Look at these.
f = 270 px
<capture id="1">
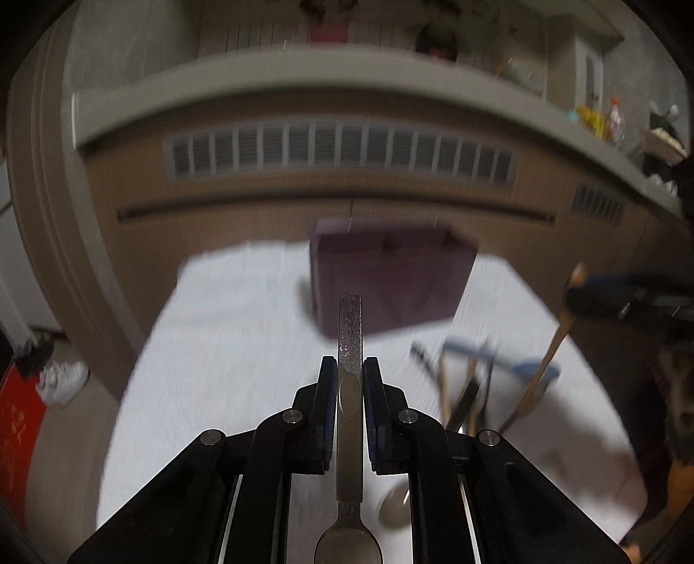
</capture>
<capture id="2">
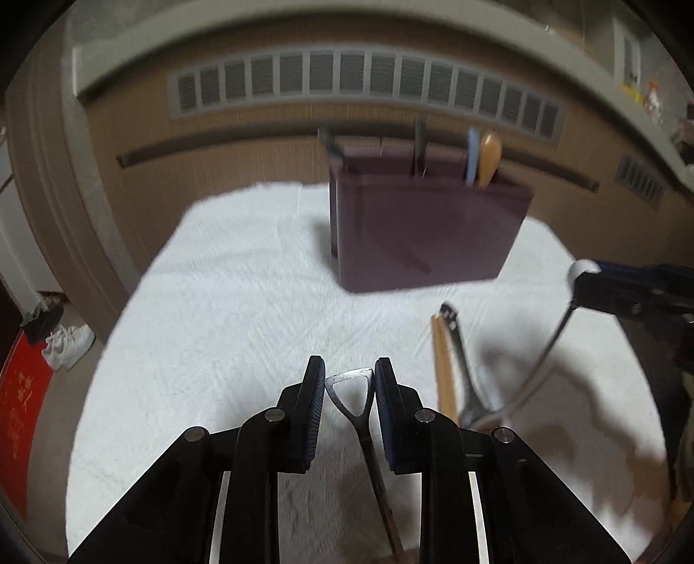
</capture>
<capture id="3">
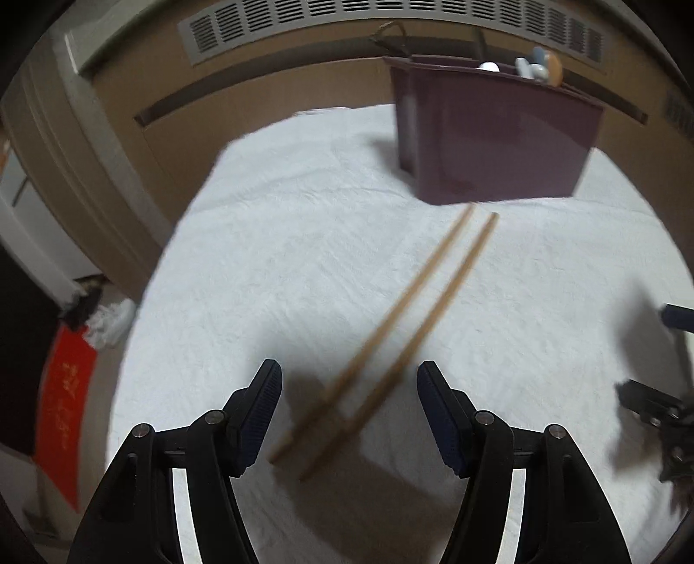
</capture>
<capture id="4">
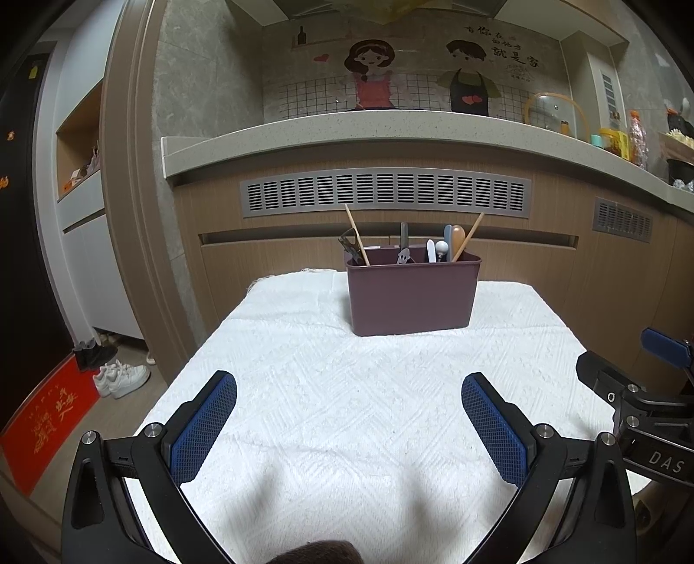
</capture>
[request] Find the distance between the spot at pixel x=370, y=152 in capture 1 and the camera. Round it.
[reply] About 35 centimetres.
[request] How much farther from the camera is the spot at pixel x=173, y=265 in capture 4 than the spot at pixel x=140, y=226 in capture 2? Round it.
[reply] 17 centimetres.
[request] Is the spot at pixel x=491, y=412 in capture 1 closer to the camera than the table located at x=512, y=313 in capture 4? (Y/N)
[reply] Y.
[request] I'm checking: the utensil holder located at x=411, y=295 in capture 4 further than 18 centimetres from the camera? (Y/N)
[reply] Y.
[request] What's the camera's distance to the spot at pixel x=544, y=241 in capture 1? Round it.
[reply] About 46 centimetres.
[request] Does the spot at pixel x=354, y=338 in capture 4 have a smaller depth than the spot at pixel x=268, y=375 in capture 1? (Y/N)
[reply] N.
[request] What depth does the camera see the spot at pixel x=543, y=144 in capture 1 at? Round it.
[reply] About 34 centimetres.
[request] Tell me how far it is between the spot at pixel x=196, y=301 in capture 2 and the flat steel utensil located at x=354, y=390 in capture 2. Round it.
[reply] About 16 centimetres.
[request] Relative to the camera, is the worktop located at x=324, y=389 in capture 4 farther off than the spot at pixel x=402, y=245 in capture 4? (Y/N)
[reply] N.
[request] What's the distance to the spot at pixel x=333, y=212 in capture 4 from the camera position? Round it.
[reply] About 49 centimetres.
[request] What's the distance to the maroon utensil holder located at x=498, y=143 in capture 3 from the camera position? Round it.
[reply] About 14 centimetres.
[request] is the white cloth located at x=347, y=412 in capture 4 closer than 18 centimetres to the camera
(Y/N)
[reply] N.
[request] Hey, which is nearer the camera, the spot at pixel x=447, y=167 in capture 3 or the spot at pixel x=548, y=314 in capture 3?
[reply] The spot at pixel x=548, y=314 in capture 3.
